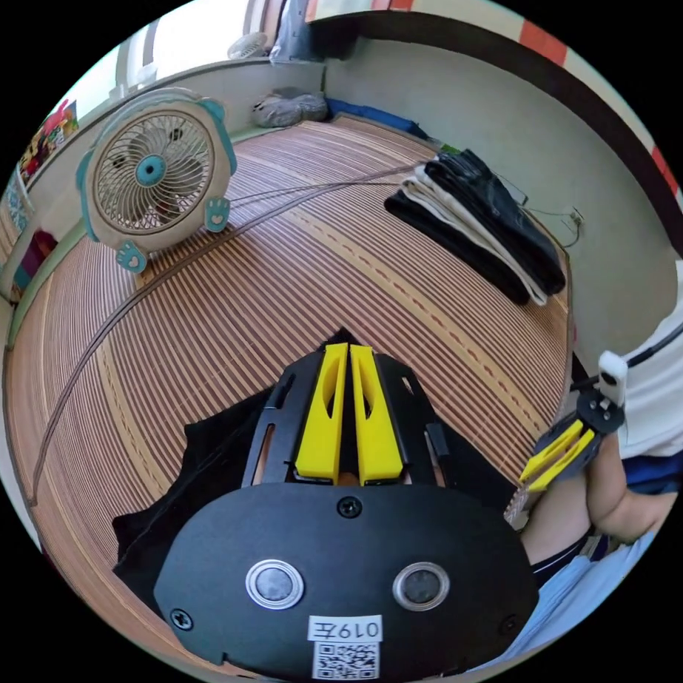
pixel (229, 487) z distance from camera (centimetres) = 20.1
pixel (488, 360) distance from lens (centimetres) = 33.2
camera-to-pixel (161, 324) distance (centimetres) = 28.8
pixel (203, 185) distance from lens (centimetres) = 31.2
depth at pixel (466, 182) (centimetres) = 33.4
range pixel (488, 360) to pixel (229, 487) (centimetres) = 46.2
